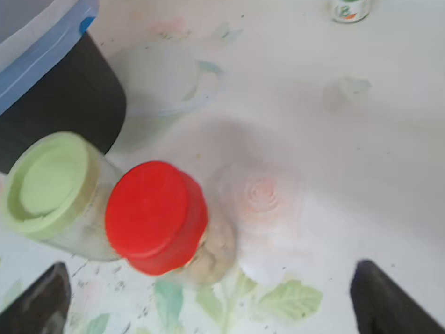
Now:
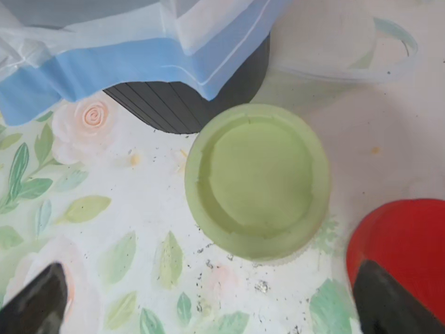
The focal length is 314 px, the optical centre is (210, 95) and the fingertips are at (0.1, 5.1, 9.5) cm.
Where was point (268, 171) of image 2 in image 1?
[59, 176]
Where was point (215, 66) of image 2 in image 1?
out of view
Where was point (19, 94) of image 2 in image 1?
out of view
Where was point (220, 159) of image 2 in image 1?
[29, 178]
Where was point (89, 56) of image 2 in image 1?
out of view
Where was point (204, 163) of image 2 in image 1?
[15, 187]
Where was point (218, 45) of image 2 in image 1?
out of view
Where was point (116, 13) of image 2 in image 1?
out of view
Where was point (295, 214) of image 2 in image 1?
[72, 193]
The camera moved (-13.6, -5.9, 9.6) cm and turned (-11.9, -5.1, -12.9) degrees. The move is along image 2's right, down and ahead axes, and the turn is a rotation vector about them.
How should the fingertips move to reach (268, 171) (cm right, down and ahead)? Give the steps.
In image 1: (59, 176)
Lens distortion: small
Without the rotation = (59, 176) rotated by (11.9, 5.1, 12.9) degrees = (88, 77)
Parallax in x = 88 - 268 = -180 px
Pixels from centre = 88 - 210 = -122 px
Depth = (focal length × move right - pixels from centre × move ahead) / parallax = (314 × (-13.6) - (-122) × 9.6) / (-180) = (-4270.4 - (-1171.2)) / (-180) = -3099.2 / (-180) = 17.2 cm
Right of the camera ≈ 3.2 cm
Down from the camera ≈ 3.8 cm
From the fingertips = (right, down, depth) - fingertips = (3.2, 3.8, 17.2) - (0.1, 5.1, 9.5) = (3.1, -1.3, 7.7) cm
If I closed now, would that point be between the fingertips? no
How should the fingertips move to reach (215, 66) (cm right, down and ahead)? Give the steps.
In image 1: out of view, so can't triangulate
Depth ≈ 14.2 cm
Right of the camera = (x - centre x) × depth / focal length = (215 - 210) × 14.2 / 314 = 0.2 cm
Down from the camera = (y - centre y) × depth / focal length = (66 - 95) × 14.2 / 314 = -1.3 cm
From the fingertips = (right, down, depth) - fingertips = (0.2, -1.3, 14.2) - (0.1, 5.1, 9.5) = (0.1, -6.4, 4.7) cm
If I closed now, would that point be between the fingertips? no
